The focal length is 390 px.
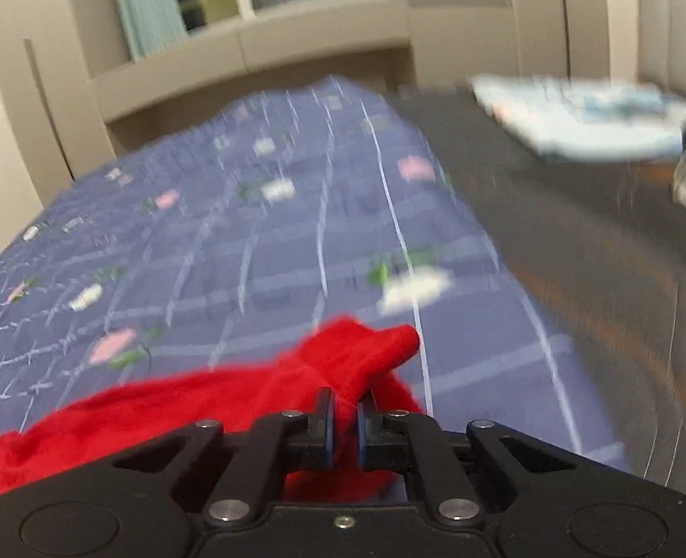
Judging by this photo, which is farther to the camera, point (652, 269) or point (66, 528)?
point (652, 269)

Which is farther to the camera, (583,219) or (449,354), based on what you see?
(583,219)

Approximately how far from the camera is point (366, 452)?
91 mm

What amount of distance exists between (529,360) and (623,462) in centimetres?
7.5

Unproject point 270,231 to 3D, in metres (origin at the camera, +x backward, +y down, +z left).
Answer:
(-0.379, -0.046, 0.070)

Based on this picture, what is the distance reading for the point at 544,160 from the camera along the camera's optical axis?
1.700 feet

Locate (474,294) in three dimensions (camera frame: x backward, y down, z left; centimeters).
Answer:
(-24.0, 0.9, -8.3)

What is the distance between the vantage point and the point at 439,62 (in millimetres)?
1396

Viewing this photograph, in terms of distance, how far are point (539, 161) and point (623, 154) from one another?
0.567 feet

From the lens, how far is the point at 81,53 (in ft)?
3.94

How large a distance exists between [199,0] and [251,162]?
183.5 centimetres

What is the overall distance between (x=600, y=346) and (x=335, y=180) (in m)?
0.33

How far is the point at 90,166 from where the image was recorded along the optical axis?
149.8 centimetres

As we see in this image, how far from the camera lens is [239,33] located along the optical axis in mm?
1283

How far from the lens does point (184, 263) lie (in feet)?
1.19

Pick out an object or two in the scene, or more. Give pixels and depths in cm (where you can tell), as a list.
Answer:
- red pants [341,366]
- dark mattress strip [602,266]: 30.7 cm

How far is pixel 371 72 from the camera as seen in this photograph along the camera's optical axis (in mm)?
1518

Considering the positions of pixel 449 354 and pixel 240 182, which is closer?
pixel 449 354
